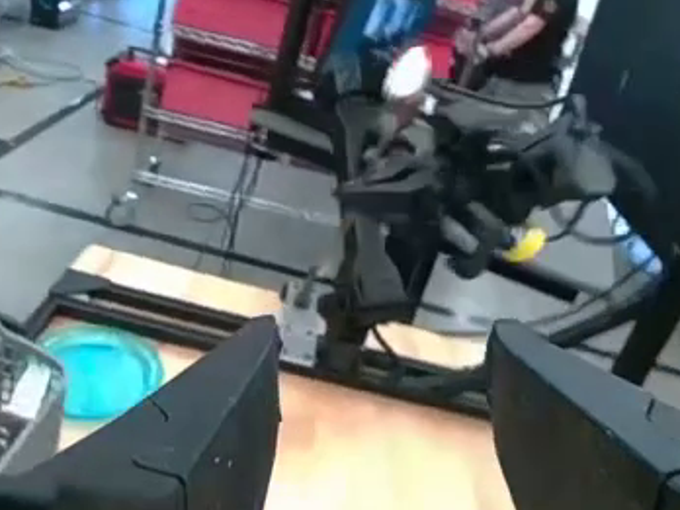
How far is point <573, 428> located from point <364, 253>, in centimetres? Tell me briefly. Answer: Around 69 cm, point to point.
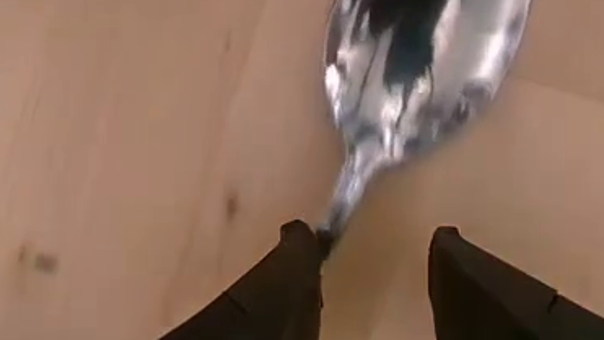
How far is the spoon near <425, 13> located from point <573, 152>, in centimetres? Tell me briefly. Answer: Around 4 cm, point to point.
